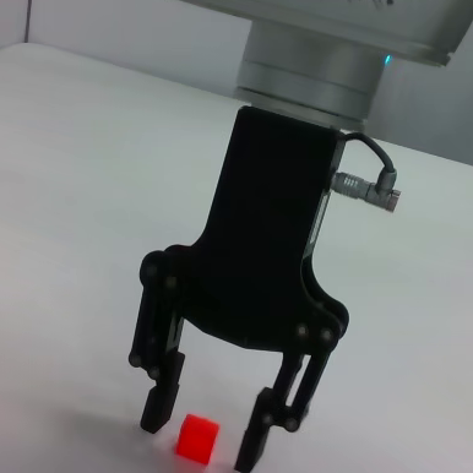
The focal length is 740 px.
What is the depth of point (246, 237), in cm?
26.8
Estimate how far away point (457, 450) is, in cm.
36.0
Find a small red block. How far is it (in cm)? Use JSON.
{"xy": [196, 440], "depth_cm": 31.9}
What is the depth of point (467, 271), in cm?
53.4
